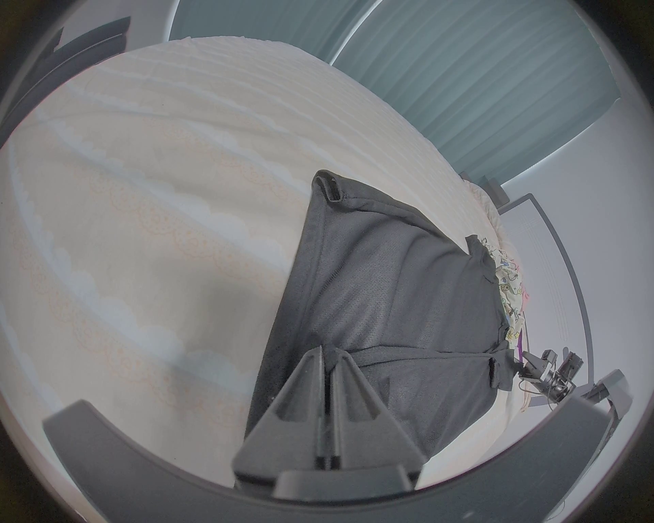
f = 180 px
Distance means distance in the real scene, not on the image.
Quick check: how far is point (357, 222) from point (242, 395)? Answer: 0.157 m
Depth check: which is nearer the camera, point (446, 147) or point (377, 363)? Answer: point (377, 363)
So which is further, point (384, 266) or point (242, 395)? Answer: point (384, 266)
Is point (457, 186) less than 0.5 m from the camera? Answer: no
Tell me how far into the scene point (357, 222) sits, measured from the camera. Answer: 0.162 m
Give me the depth of point (193, 380). Answer: 0.064 m
Kindly provide the distance between point (457, 186) and point (446, 147). Answer: 0.840 m
